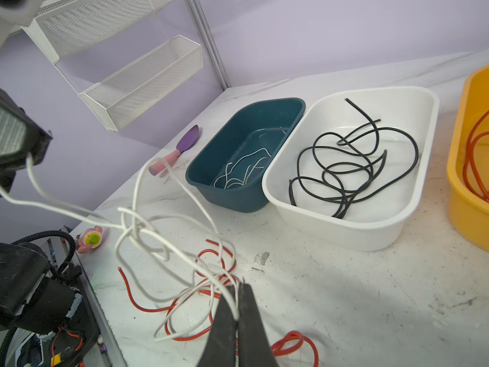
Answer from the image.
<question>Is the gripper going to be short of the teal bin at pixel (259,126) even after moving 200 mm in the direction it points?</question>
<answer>Yes</answer>
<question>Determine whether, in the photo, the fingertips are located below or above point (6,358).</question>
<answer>Above</answer>
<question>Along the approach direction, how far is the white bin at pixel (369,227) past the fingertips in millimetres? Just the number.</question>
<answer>80</answer>
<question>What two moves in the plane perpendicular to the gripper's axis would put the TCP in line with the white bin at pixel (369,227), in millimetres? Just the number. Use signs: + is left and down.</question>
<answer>[-120, 31]</answer>
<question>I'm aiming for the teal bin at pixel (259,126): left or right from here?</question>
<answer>right</answer>
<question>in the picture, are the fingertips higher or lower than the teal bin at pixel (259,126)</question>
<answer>Lower</answer>
